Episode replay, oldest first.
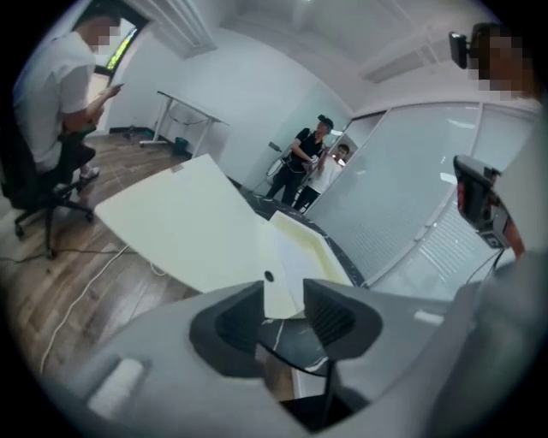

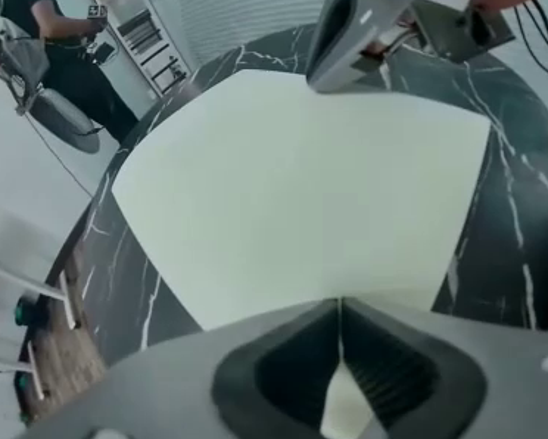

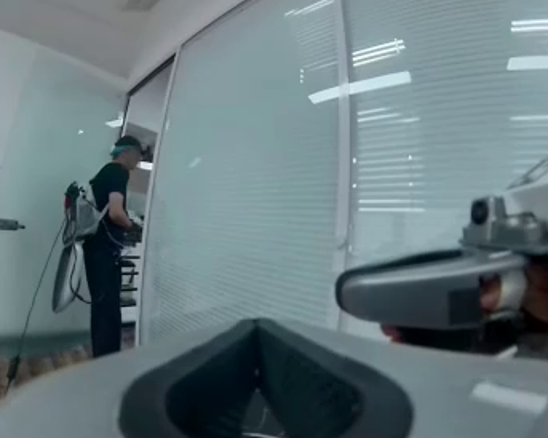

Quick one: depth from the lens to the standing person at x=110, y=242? 1.35 m
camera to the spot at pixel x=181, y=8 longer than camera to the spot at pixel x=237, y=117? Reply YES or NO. YES
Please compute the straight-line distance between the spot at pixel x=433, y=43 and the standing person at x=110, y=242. 1.84 m
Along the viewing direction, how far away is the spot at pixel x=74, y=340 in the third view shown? 1.49 m
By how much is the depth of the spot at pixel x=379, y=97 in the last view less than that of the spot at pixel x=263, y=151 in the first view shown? 1.41 m
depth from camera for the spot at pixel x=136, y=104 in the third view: 1.82 m
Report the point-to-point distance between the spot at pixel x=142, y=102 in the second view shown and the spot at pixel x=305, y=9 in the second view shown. 1.70 m
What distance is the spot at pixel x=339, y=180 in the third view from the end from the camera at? 1.34 m
